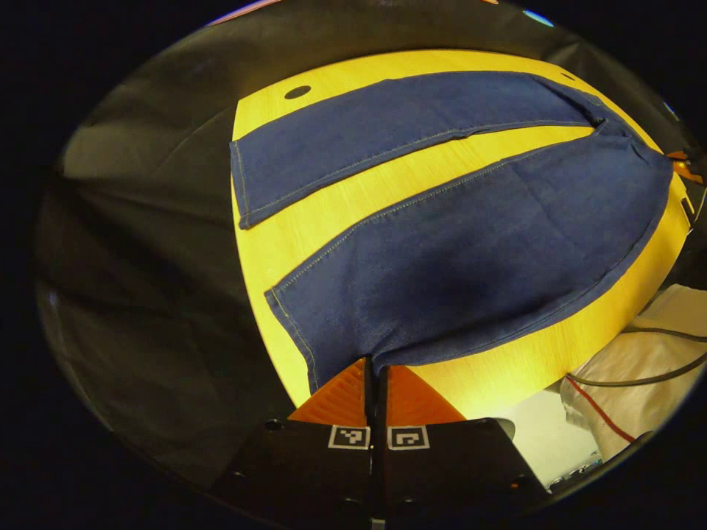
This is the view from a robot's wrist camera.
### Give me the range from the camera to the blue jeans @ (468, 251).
The camera is 18.4 centimetres from the blue jeans @ (468, 251).

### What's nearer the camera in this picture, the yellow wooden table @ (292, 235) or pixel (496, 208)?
It's pixel (496, 208).

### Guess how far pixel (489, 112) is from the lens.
21.9 centimetres.

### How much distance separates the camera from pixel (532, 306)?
Around 15.3 centimetres.

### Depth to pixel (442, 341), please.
Looks like 16.5 centimetres.

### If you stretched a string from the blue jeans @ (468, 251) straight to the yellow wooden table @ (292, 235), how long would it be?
My estimate is 16.6 centimetres.

